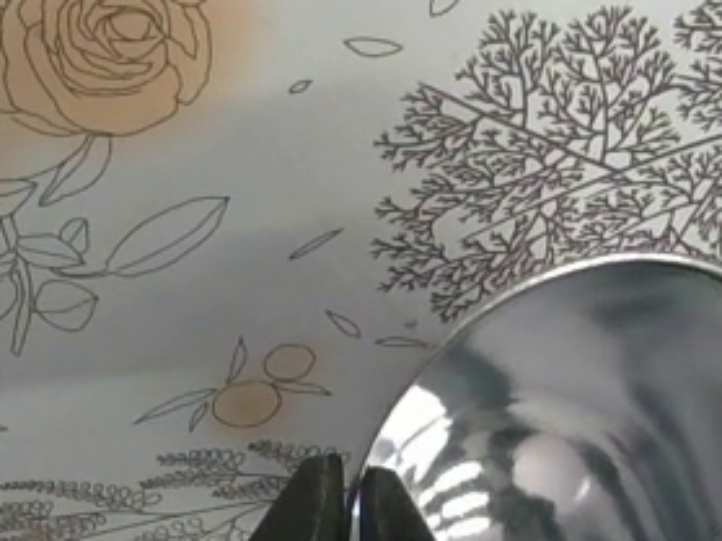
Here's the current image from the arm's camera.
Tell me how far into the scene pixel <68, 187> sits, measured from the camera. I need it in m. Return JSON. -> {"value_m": 0.142}
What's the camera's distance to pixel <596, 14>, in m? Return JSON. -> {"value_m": 0.145}
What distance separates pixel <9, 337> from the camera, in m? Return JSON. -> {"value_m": 0.154}
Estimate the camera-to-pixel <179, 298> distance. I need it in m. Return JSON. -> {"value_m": 0.157}
